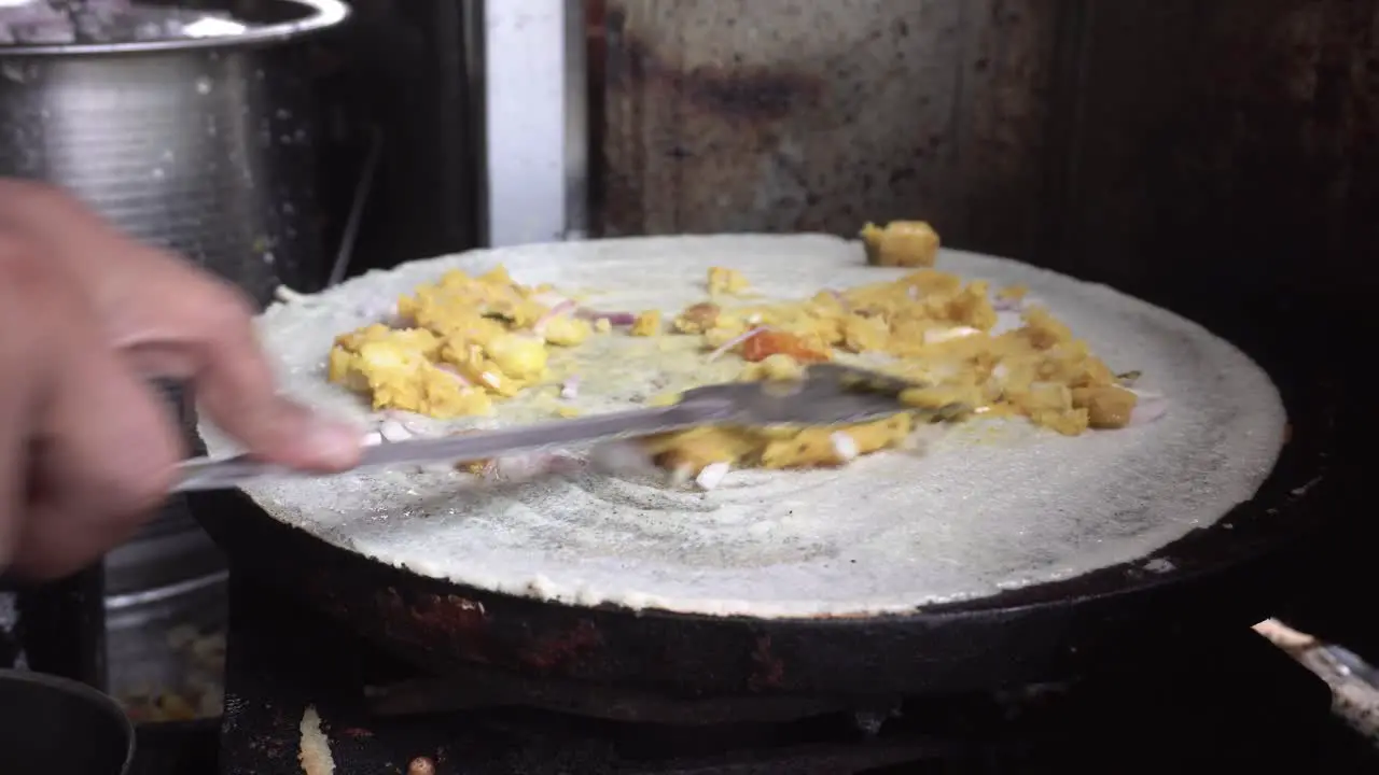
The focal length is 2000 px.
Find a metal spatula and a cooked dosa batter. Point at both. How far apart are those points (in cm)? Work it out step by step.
Metal spatula: pixel (691, 407), depth ≈ 76.3 cm
Cooked dosa batter: pixel (793, 518), depth ≈ 74.4 cm
Difference in the image plane ≈ 5.6 cm
Depth difference = 76.3 - 74.4 = 1.9 cm
Distance = √(difference in the image plane² + depth difference²) = √(5.6² + 1.9²) = 5.9 cm
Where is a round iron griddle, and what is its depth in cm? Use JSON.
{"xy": [846, 644], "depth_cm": 66.6}
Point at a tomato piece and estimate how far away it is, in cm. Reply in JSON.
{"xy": [779, 348], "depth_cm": 89.0}
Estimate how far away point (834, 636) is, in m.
0.665
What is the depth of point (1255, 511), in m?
0.734
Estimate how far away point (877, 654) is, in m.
0.668
